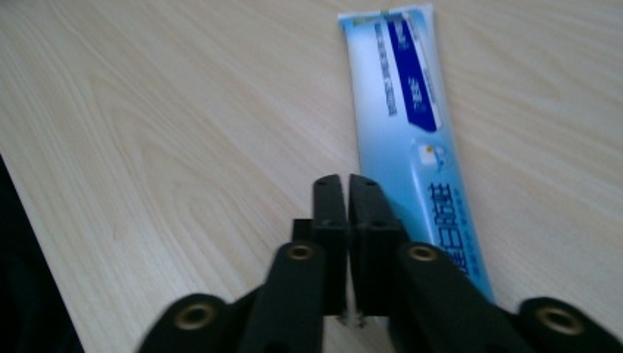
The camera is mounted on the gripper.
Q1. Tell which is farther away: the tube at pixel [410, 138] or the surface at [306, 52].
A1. The surface at [306, 52]

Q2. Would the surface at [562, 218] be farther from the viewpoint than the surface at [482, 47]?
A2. No

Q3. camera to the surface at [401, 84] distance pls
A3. 0.16 m

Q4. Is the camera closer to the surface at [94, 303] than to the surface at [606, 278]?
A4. No

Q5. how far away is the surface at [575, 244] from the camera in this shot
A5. 0.13 m

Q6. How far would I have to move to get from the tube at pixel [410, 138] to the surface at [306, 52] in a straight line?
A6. 0.10 m

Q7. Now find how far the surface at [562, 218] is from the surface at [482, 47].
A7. 0.11 m

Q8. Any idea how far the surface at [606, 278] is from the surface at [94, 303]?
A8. 0.21 m

